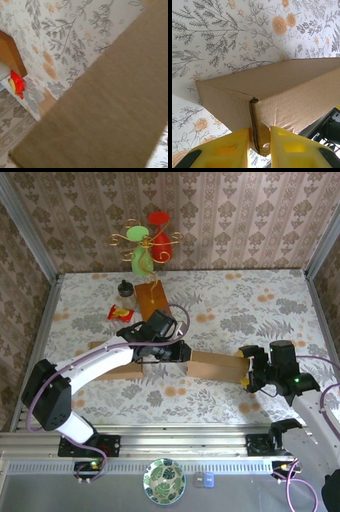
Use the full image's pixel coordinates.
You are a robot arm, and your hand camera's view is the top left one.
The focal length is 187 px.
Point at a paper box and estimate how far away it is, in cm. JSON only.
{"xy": [118, 93], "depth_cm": 8.0}
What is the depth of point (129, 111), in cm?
7.8
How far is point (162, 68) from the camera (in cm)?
9.2
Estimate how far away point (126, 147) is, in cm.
7.2
